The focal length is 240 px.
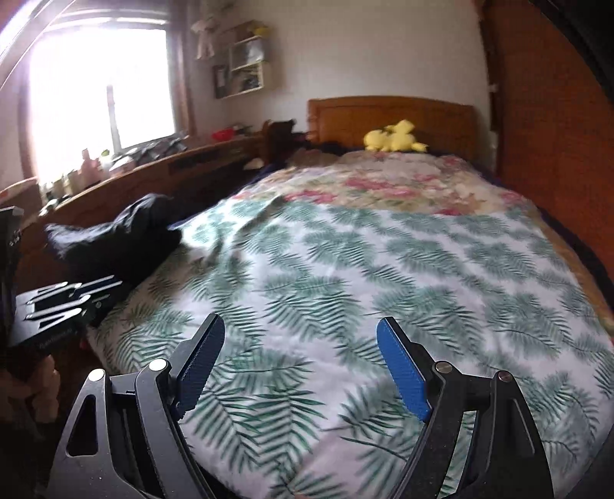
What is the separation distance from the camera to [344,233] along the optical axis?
2.040 feet

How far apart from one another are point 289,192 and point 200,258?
570mm

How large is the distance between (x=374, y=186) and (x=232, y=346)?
37.10 inches

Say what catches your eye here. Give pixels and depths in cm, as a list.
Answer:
- leaf-print sheet (345,276): 45.9 cm

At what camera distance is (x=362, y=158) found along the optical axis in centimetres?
152.2

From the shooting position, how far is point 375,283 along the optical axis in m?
0.429

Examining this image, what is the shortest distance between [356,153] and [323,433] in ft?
5.607

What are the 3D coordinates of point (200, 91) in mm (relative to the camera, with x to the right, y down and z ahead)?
(-938, -1526, 1672)

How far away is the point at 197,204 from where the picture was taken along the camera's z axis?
148.2cm

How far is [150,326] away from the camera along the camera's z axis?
339 mm

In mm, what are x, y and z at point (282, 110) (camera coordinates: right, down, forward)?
(-176, -1390, 1981)

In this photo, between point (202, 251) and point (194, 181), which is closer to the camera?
point (202, 251)

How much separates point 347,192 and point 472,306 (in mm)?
719

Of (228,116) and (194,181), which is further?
(228,116)

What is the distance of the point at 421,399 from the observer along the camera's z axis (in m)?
0.065

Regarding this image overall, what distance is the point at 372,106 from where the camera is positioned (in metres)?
1.621

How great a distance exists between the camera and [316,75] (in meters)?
1.682

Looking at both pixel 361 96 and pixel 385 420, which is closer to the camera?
pixel 385 420
